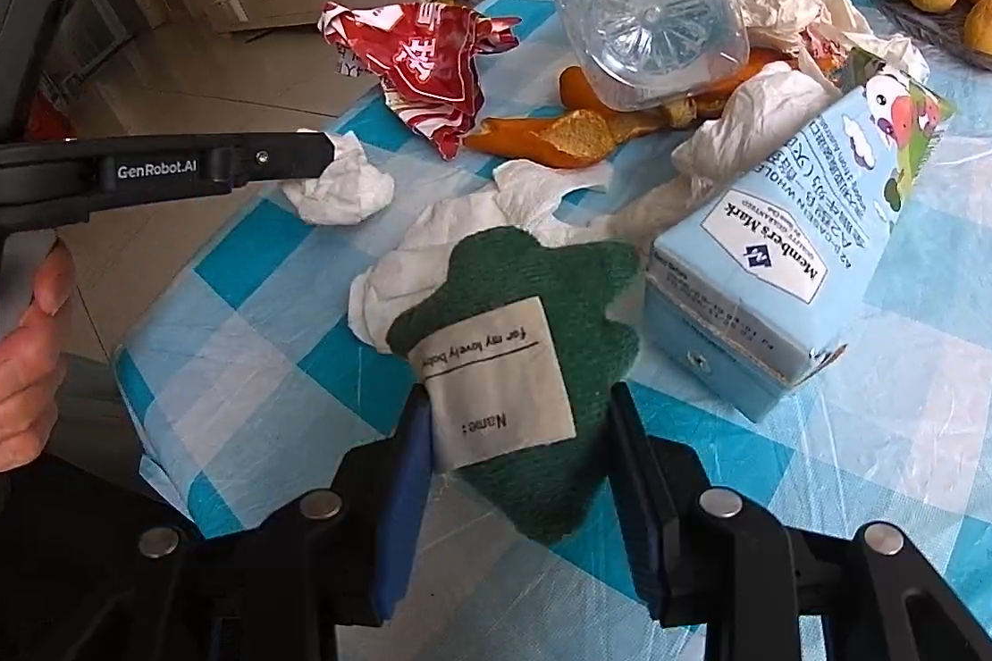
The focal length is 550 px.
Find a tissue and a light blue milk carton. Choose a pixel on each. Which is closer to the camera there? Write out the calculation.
Tissue: pixel (342, 191), depth ≈ 21.3 cm
Light blue milk carton: pixel (780, 249), depth ≈ 11.2 cm
Compare the depths: 11.2 < 21.3
Closer: light blue milk carton
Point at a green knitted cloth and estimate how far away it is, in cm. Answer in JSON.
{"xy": [556, 312], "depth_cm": 12.5}
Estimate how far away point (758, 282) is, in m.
0.108
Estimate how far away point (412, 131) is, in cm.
27.9
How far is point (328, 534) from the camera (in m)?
0.070
